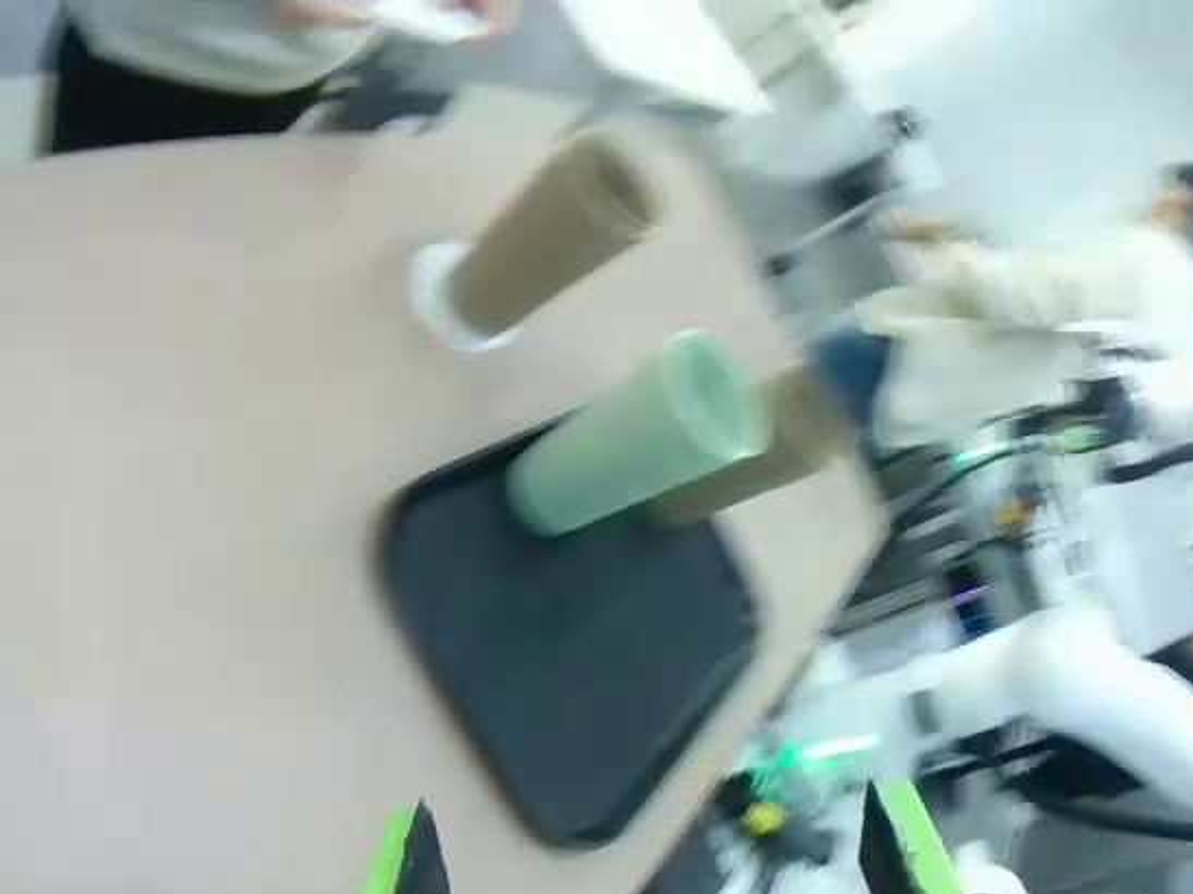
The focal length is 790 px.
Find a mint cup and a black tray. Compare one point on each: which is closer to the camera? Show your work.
Mint cup: pixel (683, 415), depth ≈ 44.5 cm
Black tray: pixel (581, 653), depth ≈ 54.5 cm
Compare the depths: 44.5 < 54.5
Closer to the camera: mint cup
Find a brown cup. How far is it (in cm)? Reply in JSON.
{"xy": [587, 206], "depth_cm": 46.3}
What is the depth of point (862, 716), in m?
0.94
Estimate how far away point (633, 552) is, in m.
0.63
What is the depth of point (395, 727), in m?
0.42
